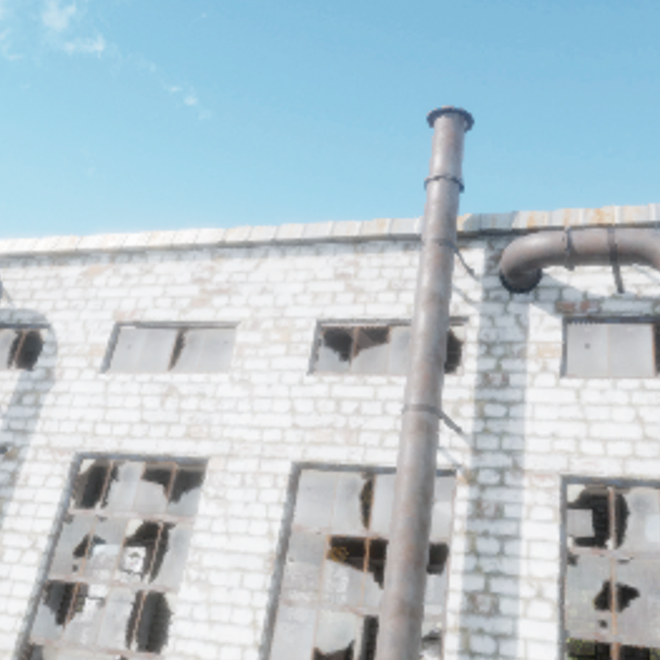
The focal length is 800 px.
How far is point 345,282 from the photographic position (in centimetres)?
1525

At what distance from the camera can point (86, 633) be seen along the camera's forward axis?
63.5 metres

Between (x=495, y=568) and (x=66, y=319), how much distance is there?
1013cm

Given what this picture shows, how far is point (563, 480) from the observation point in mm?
12637

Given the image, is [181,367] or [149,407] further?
[181,367]

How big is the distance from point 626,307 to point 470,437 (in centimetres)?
330

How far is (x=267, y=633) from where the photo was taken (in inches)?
541

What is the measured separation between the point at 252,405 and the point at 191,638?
12.0 feet

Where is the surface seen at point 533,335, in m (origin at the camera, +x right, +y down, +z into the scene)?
(3.44, 0.02, 13.43)

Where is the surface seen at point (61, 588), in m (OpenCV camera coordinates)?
(-10.74, 10.07, 36.98)

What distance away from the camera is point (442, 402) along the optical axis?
13.7 metres

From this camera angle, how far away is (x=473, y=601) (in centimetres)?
1248

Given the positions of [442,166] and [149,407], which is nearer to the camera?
[442,166]

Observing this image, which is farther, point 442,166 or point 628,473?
point 442,166

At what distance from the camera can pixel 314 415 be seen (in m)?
14.5

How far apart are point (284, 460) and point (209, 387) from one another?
2175mm

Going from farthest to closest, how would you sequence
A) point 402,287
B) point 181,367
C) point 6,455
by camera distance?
point 181,367 > point 6,455 > point 402,287

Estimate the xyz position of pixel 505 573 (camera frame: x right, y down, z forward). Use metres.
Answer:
(2.63, 3.42, 12.42)

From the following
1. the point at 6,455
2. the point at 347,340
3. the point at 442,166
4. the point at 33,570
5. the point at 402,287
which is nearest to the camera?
the point at 442,166

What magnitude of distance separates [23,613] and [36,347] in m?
12.4

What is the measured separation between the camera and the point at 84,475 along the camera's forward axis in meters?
17.5

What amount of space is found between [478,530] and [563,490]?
1424 millimetres

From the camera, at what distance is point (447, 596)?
1280 centimetres
